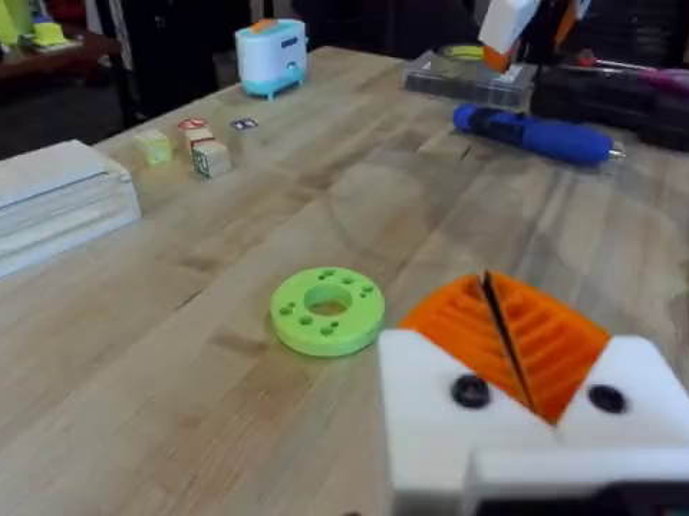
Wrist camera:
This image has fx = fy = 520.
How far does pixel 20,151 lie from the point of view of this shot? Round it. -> About 2.69 metres
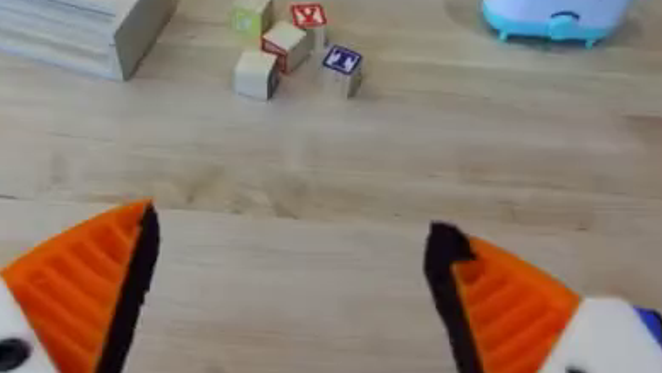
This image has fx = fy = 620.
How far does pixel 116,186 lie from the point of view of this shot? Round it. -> About 0.48 metres
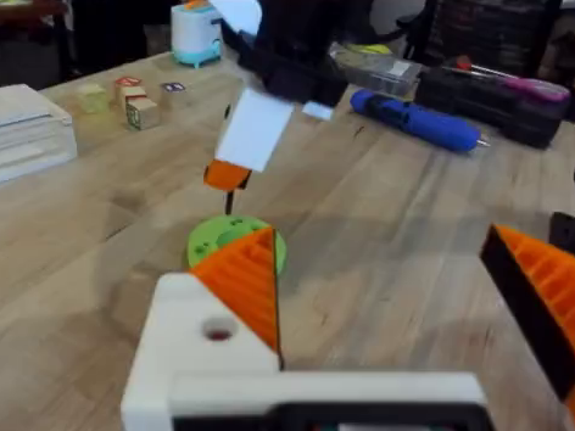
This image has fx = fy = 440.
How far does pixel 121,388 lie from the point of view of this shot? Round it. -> About 0.29 metres
